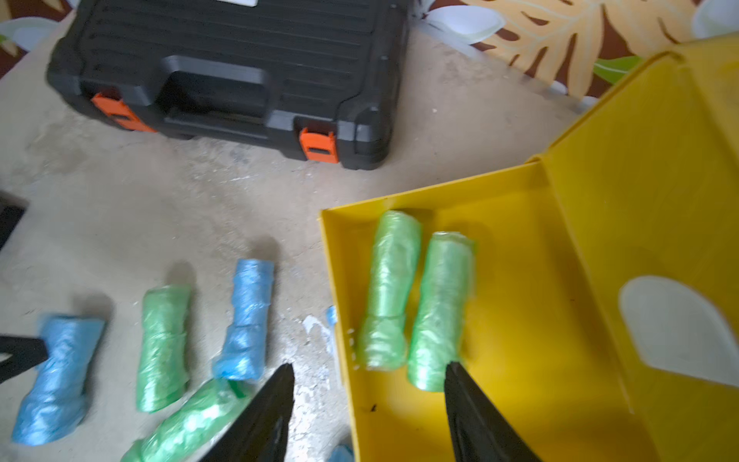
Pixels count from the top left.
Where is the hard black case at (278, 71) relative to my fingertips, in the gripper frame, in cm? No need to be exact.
9 centimeters left; 11 centimeters up; 24 centimeters forward.
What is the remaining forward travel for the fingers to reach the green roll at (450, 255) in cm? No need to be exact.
10 centimeters.
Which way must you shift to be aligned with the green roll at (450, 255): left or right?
Right.
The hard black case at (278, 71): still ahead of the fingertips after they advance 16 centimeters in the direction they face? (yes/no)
Yes.
